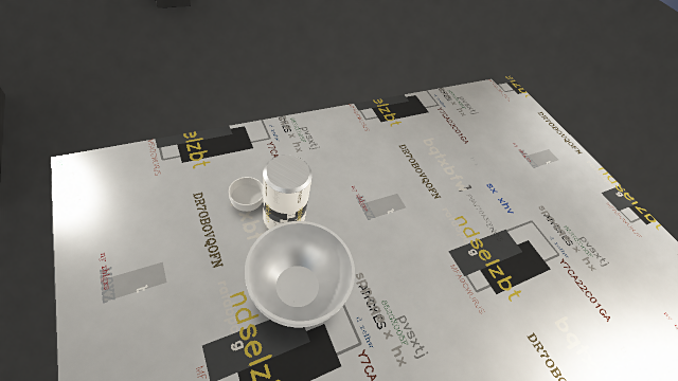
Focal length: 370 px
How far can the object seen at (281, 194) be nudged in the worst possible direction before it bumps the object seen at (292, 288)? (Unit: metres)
0.012 m
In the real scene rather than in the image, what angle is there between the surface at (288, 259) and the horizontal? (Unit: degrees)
38 degrees
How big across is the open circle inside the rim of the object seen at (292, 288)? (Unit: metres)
0.135 m
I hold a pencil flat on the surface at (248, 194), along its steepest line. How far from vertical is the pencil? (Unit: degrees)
90 degrees
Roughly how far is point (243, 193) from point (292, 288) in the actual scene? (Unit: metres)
0.182 m
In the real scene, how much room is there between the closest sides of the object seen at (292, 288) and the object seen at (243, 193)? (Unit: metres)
0.079 m
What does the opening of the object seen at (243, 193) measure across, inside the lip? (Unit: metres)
0.053 m
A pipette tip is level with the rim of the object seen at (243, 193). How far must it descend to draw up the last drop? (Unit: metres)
0.017 m
